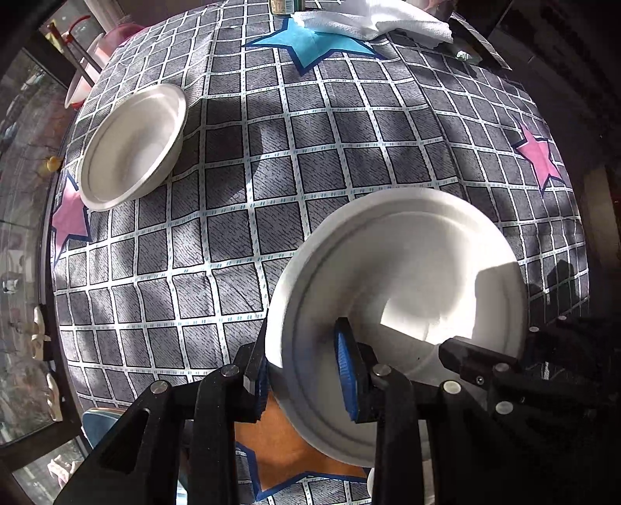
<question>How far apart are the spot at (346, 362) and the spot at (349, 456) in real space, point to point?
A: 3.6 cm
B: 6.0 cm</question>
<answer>B: 6.0 cm</answer>
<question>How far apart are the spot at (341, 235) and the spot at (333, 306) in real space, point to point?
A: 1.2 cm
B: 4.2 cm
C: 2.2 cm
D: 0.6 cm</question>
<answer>B: 4.2 cm</answer>
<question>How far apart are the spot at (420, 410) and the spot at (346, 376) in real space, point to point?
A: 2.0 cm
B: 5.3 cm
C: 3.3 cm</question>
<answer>C: 3.3 cm</answer>
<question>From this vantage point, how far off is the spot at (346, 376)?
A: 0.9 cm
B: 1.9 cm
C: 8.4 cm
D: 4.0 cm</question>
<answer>C: 8.4 cm</answer>
